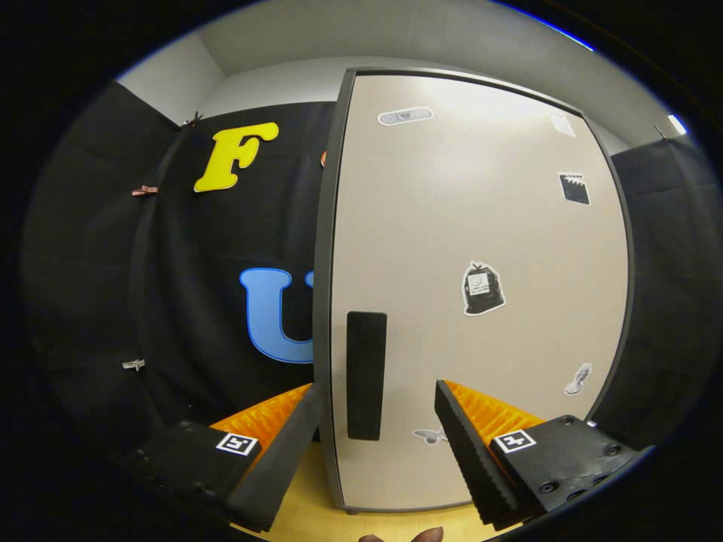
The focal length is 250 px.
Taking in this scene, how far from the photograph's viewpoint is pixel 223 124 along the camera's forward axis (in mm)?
687

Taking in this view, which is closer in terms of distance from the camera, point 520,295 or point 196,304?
point 520,295

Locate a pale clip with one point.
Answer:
(133, 363)

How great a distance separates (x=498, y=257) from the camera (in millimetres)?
195

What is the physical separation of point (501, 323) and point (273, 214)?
0.65 meters

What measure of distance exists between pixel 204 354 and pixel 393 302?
700 millimetres

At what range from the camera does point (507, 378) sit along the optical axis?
0.615 ft

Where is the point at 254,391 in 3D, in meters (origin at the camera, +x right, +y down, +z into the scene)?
(-0.330, 0.406, 0.608)

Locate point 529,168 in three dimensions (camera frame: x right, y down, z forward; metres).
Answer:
(0.172, -0.126, 0.194)

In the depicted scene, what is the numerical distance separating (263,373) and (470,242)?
2.195ft

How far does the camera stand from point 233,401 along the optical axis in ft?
1.97

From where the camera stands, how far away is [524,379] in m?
0.18

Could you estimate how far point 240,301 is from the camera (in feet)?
2.08

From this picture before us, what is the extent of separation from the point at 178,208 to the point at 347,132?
745 millimetres

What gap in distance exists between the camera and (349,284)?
20.7 centimetres

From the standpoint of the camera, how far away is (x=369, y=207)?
208 mm

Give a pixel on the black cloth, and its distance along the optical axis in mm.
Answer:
(192, 316), 610 mm

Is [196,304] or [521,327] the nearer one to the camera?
[521,327]

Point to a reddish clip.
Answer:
[144, 190]
